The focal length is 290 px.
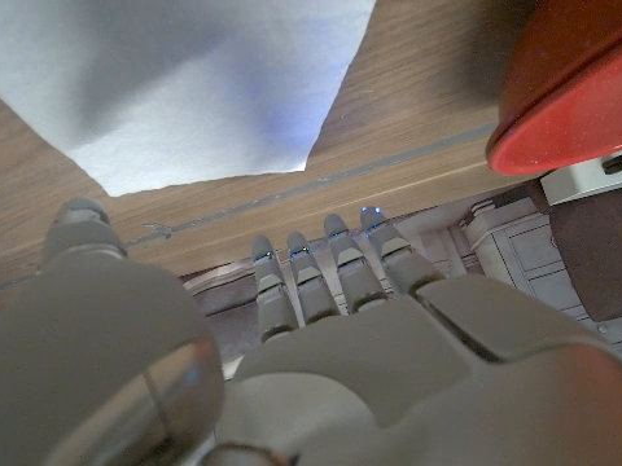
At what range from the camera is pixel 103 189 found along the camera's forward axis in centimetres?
19.6

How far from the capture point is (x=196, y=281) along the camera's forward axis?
0.580 metres

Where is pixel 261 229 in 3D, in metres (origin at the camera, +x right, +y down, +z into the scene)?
(-0.071, -0.004, 0.394)

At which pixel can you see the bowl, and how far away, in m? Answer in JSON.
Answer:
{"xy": [598, 78], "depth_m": 0.103}

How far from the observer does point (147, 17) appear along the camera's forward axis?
0.328 feet

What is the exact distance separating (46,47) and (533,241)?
2.050 feet

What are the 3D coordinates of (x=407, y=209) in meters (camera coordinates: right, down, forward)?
(0.158, -0.036, 0.503)

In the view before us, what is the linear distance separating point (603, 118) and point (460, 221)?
0.359 meters

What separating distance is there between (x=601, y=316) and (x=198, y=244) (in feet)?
2.026

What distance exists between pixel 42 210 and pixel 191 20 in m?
0.195

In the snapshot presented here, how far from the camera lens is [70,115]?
0.127 metres

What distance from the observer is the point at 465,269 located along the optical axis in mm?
519

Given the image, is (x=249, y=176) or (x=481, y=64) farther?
(x=249, y=176)

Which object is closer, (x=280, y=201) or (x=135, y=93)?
(x=135, y=93)

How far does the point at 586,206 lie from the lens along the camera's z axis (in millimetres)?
517

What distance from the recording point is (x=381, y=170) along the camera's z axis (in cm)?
30.4

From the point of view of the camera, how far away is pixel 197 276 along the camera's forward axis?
22.89 inches

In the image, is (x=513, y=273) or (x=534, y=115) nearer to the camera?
(x=534, y=115)

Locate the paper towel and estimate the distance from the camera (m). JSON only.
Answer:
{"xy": [157, 84], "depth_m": 0.126}
